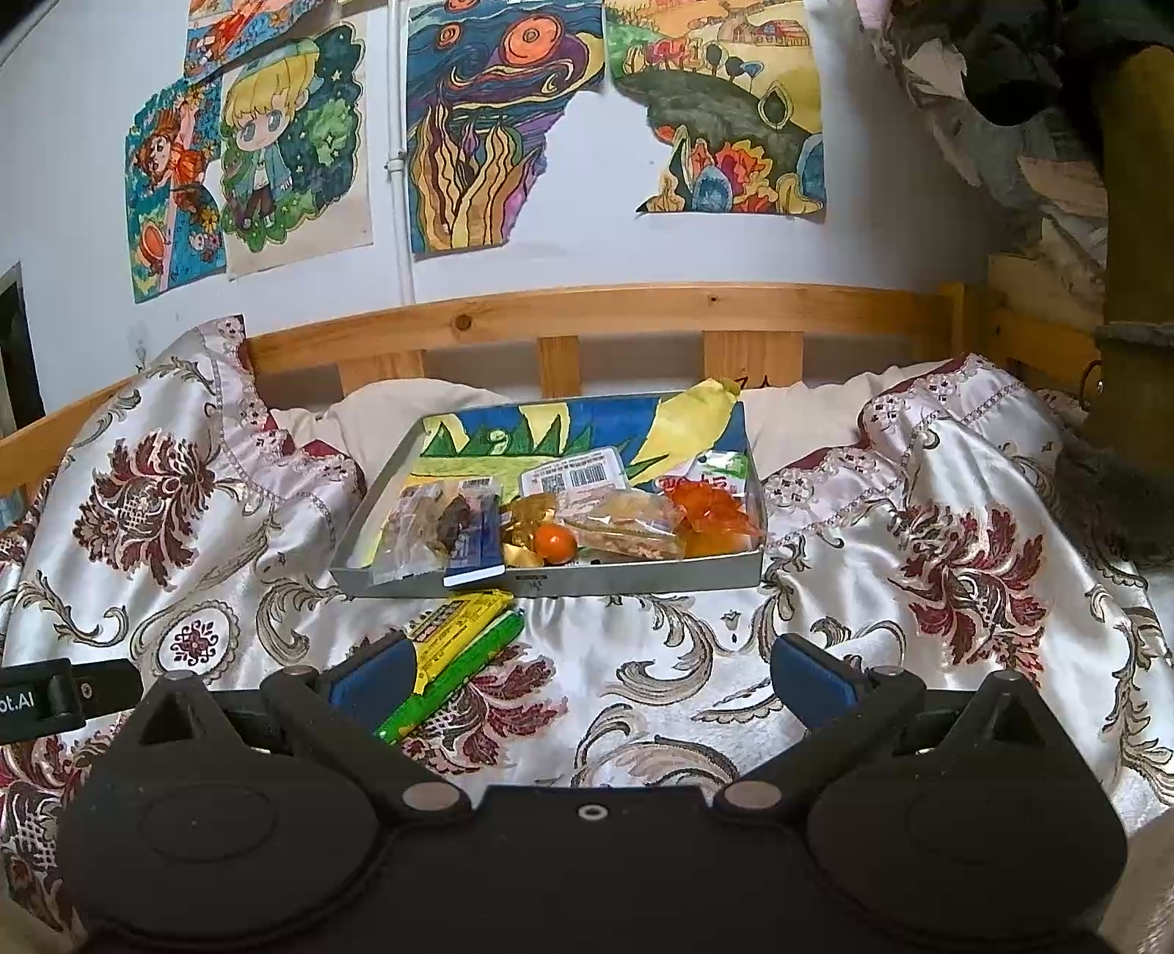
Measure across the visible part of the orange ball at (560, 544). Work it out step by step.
True size ≈ 3.4 cm
Endpoints: (532, 541), (577, 547)
Apparent size = sqrt((577 - 532)^2 + (547 - 541)^2) = 45 px
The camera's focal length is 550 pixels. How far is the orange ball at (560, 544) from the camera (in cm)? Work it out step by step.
Depth = focal length * true size / apparent size = 550 * 3.4 / 45 = 41.6 cm
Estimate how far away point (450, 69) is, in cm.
51.7
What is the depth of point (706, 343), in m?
0.60
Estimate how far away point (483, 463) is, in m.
0.58
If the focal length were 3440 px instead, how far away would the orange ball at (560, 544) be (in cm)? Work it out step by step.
Depth = focal length * true size / apparent size = 3440 * 3.4 / 45 = 259.9 cm
